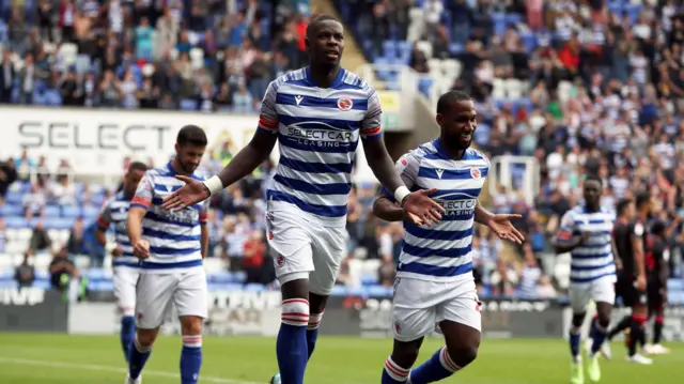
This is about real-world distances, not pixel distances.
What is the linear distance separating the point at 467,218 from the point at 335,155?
1.11 meters

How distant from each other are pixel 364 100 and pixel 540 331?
57.9 feet

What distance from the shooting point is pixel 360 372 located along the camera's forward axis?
16297mm

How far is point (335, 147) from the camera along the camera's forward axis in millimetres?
9266

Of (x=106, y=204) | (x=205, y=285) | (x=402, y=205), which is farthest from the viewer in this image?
(x=106, y=204)

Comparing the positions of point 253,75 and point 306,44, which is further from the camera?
point 253,75

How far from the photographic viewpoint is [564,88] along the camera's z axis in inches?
1352

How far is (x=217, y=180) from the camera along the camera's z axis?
9125 millimetres

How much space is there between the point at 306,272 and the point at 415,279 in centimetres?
84

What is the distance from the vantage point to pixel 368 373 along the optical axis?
53.0 ft

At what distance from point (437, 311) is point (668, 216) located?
67.9 ft

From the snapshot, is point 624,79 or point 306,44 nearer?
point 306,44

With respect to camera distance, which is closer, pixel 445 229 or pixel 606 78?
pixel 445 229

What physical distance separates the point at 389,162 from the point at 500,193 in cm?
2036

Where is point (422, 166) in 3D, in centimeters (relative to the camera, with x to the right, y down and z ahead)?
(60, -19, 950)

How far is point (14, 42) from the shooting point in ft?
94.2

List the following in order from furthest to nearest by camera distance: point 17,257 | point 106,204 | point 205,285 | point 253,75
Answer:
1. point 253,75
2. point 17,257
3. point 106,204
4. point 205,285

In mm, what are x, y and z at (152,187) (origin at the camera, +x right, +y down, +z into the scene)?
(-1675, -38, 11352)

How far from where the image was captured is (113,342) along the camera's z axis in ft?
69.1

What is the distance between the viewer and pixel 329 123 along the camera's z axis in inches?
363

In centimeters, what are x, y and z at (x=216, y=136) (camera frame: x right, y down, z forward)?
(-281, -124, 2877)

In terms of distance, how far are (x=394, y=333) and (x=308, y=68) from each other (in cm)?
207

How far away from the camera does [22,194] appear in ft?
87.6
